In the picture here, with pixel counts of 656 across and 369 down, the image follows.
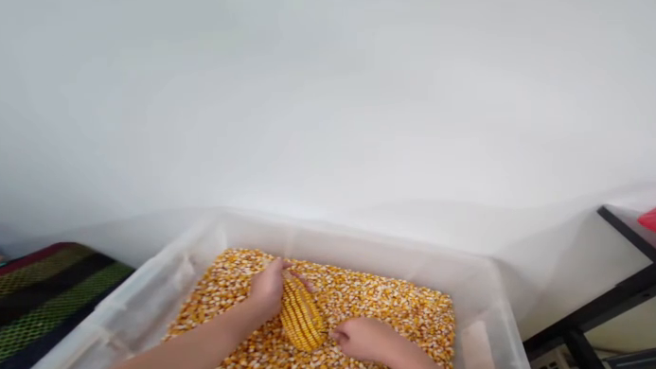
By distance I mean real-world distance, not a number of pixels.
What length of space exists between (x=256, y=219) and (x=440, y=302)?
402mm

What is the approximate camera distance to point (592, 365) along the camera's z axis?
324 millimetres

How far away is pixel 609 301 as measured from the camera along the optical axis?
13.81 inches

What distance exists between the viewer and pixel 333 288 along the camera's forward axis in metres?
0.520

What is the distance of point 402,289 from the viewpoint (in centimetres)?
52.3

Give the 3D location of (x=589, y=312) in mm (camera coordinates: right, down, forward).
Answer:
(420, 268, 373)

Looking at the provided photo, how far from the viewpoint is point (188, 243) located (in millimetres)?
442

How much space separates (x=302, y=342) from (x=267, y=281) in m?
0.137

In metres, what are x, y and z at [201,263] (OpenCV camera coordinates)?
(-0.194, 0.166, 0.496)

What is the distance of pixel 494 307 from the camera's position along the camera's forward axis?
14.96 inches

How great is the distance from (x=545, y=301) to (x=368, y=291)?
418 millimetres

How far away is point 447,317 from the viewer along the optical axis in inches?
19.28

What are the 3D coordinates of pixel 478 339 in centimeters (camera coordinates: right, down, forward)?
(23.6, 32.3, 39.1)

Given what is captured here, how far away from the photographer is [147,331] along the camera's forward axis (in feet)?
1.318

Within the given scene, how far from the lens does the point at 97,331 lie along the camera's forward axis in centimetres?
32.1
